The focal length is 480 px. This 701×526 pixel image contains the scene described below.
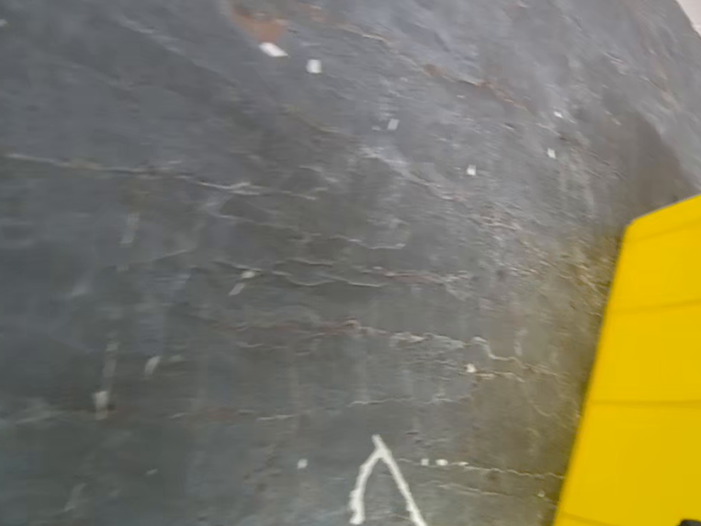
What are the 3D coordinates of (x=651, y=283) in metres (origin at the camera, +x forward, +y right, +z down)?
(0.202, 0.143, 0.009)

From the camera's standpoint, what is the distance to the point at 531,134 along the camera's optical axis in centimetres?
22.4

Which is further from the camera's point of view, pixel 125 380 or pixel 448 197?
pixel 448 197

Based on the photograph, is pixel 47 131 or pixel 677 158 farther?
pixel 677 158

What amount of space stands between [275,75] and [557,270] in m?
0.14

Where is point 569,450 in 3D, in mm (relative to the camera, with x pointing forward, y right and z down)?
(191, 96, 77)

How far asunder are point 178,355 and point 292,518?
2.12 inches

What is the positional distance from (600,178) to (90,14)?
0.743 ft

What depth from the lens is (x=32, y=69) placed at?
5.69 inches

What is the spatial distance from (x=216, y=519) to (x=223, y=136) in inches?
4.05

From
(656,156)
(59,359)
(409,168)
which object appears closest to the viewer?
(59,359)

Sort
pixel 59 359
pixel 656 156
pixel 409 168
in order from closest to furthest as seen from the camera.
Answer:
pixel 59 359 → pixel 409 168 → pixel 656 156

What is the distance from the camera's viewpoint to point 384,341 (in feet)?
0.55

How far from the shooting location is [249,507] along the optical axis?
138mm

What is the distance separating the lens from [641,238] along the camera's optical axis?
0.23 metres

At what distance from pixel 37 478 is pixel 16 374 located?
0.074 feet

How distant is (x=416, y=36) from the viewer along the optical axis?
0.20m

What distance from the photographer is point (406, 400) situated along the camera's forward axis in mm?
165

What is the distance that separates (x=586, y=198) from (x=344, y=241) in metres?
0.14

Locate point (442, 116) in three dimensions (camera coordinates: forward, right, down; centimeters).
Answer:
(20.1, 4.0, -5.8)

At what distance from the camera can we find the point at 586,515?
165mm

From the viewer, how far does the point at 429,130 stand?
7.73 inches
